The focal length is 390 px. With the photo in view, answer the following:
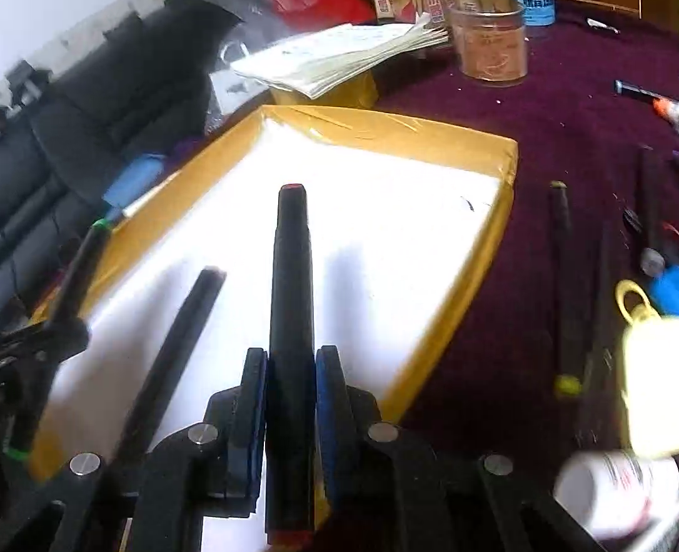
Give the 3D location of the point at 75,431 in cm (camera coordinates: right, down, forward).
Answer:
(-16.0, 10.1, 18.4)

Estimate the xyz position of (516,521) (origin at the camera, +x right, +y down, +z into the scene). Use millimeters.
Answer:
(34, 44, 54)

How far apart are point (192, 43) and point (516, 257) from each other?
1.241 metres

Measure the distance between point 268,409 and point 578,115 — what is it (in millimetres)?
350

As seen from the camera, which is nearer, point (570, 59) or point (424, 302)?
point (424, 302)

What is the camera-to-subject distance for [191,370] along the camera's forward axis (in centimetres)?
20.1

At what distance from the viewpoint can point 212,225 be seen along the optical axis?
0.907 ft

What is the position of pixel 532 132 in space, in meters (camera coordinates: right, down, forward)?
(0.167, -0.117, 0.280)

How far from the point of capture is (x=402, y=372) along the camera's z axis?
0.140 metres

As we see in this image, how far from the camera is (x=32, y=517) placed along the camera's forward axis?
4.2cm

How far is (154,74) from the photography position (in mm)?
970

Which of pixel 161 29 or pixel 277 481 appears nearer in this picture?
pixel 277 481

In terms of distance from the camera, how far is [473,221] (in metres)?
0.231

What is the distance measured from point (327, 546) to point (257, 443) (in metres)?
0.100

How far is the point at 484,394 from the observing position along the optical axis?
0.170m

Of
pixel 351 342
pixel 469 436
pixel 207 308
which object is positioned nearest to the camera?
pixel 469 436

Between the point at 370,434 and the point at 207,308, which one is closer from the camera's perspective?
the point at 370,434

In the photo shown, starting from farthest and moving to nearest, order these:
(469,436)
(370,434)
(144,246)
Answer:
(144,246), (469,436), (370,434)

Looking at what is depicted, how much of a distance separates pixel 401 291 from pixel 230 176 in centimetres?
18.6

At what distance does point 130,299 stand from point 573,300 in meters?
0.284

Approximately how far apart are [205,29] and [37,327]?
126.2 cm

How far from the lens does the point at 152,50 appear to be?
0.959 m

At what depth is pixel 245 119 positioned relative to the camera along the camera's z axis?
1.003 ft
